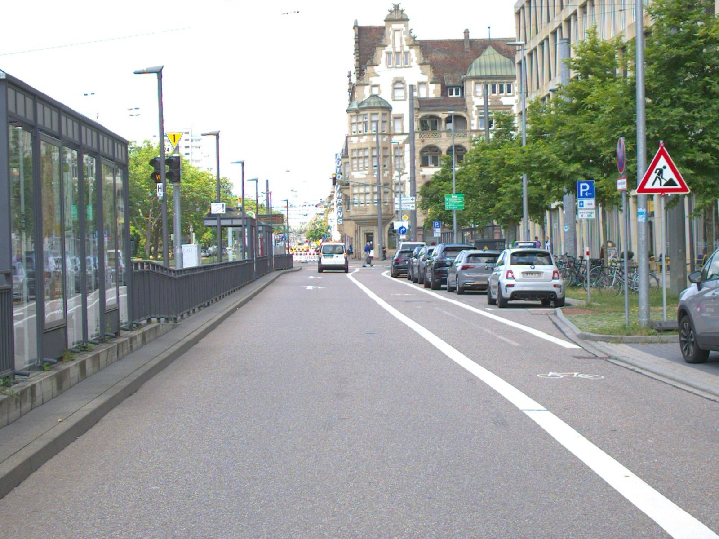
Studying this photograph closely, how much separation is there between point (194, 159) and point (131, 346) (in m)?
13.1

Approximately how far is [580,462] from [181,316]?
15.6 metres

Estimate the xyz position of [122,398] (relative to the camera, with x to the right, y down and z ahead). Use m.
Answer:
(-2.20, 1.18, 14.23)

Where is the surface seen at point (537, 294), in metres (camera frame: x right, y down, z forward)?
(4.41, 0.61, 38.20)

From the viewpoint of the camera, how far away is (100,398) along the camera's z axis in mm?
14130

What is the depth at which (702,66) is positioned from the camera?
35.1 metres

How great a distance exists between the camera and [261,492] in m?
9.63

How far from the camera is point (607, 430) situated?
1293 centimetres

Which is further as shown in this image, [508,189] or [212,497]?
[508,189]

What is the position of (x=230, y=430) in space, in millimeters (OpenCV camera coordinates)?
(-1084, 1343, 12928)

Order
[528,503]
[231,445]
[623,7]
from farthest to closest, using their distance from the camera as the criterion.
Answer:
[623,7] > [231,445] > [528,503]

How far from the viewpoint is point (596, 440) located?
12.4 metres

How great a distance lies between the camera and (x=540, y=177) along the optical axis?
54.5 meters

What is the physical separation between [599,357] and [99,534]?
14.7m

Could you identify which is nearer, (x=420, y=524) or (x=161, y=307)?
(x=420, y=524)

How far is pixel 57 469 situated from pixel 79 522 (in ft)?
6.43

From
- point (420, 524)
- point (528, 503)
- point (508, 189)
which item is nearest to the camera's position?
point (420, 524)

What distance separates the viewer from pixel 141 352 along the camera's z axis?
769 inches

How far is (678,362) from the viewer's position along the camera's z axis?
2024cm

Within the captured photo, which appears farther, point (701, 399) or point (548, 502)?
point (701, 399)

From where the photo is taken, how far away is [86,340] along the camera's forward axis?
15856mm

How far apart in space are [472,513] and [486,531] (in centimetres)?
49

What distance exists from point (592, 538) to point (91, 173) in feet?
32.7
